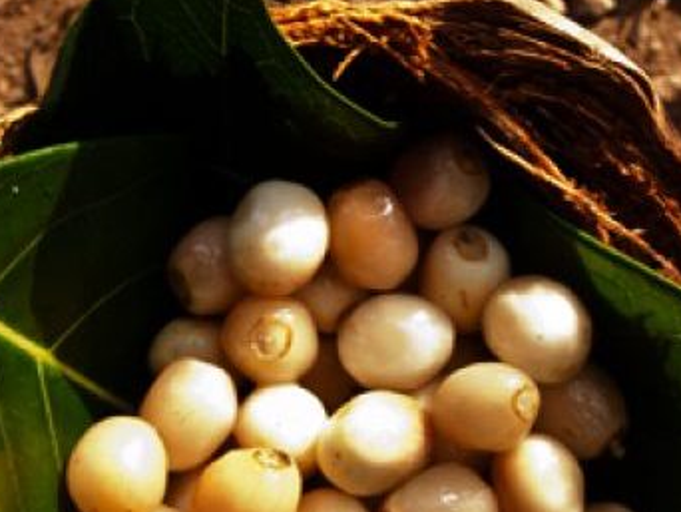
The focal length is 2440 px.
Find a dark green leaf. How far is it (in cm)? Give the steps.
Position in the image: (202, 68)
Endpoints: (74, 24), (397, 132)
Apparent size = sqrt((397 - 74)**2 + (132 - 24)**2) = 341 px
Actual size ~ 5.3 cm
Depth = focal length * actual size / apparent size = 2440 * 5.3 / 341 = 37.9 cm
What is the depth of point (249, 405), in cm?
38.7
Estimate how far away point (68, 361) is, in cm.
38.2
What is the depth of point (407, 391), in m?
0.39
